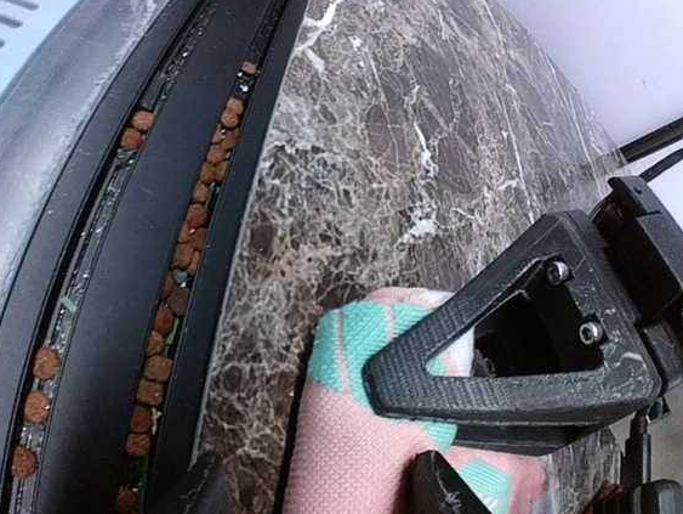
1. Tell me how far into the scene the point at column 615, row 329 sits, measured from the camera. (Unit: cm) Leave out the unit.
9.7
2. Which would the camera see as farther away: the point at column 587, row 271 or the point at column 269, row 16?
point at column 269, row 16
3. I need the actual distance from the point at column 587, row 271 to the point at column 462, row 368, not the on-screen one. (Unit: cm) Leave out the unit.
4.7
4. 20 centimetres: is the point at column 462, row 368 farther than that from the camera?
No.
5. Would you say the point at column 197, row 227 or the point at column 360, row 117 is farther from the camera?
point at column 360, row 117
